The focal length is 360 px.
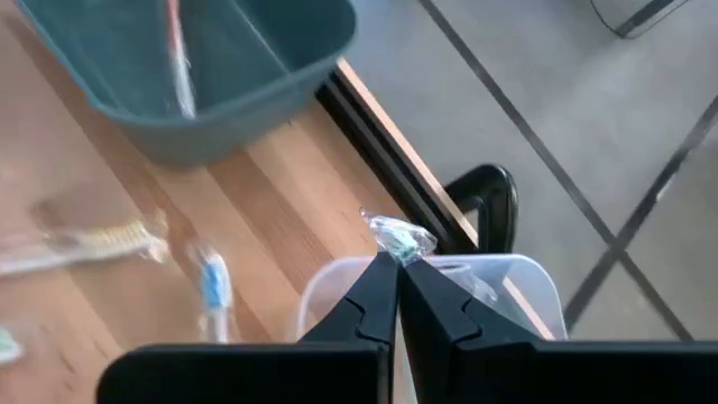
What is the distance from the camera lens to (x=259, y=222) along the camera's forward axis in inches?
8.95

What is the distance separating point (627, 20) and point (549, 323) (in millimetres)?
2790

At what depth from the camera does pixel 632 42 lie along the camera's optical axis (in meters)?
2.27

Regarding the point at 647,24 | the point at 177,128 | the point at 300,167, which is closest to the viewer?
the point at 177,128

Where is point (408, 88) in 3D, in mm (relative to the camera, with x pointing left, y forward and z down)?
(-170, 1450, -452)

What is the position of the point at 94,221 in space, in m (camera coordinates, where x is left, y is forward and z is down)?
(0.147, 0.194, 0.011)

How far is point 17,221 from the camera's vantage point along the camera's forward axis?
7.17 inches

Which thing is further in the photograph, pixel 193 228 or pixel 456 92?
pixel 456 92

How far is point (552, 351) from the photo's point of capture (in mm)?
35

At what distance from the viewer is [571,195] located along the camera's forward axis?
1.61 metres

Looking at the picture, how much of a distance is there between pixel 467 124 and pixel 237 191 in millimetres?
1411

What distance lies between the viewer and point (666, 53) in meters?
2.39

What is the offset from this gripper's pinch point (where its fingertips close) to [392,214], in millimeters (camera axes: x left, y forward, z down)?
(-8, 155, -9)

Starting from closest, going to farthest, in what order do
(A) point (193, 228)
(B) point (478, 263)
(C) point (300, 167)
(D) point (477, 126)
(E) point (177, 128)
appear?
(E) point (177, 128) < (B) point (478, 263) < (A) point (193, 228) < (C) point (300, 167) < (D) point (477, 126)

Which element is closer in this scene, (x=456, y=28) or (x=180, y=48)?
(x=180, y=48)

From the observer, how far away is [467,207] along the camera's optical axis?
0.28 meters

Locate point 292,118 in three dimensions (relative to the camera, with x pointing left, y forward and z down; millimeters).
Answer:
(52, 254, -58)

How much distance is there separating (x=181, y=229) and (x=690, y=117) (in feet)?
9.83

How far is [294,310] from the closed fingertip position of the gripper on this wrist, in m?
0.13

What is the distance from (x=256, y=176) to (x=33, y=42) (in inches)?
5.83

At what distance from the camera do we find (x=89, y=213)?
0.20 metres

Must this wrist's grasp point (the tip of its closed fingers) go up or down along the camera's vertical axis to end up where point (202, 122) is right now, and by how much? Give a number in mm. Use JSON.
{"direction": "up", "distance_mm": 52}

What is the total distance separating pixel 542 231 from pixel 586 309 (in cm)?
34.7

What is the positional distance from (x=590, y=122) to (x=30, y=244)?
2.16 meters

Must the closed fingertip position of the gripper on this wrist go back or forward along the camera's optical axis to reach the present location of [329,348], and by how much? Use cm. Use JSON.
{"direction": "back", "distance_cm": 7.4}

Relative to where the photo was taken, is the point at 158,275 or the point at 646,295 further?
the point at 646,295

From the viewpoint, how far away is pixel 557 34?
1.98m
